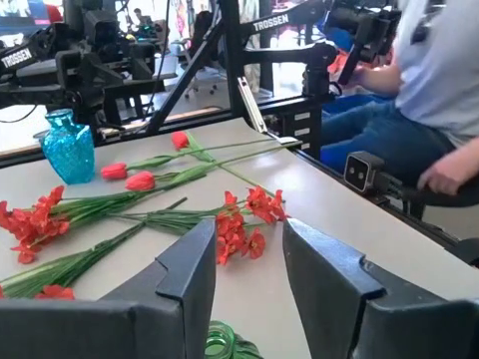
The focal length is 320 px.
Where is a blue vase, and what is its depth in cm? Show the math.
Position in the image: (66, 143)
Opposite edges: (58, 109), (77, 183)
Apparent span = sqrt((77 - 58)**2 + (183 - 109)**2) = 76 px
Real span ~ 13.1 cm
Depth = focal length * real span / apparent span = 320 * 13.1 / 76 = 55.2 cm
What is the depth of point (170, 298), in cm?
5.8
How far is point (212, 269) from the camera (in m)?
0.091
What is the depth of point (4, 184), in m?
0.601
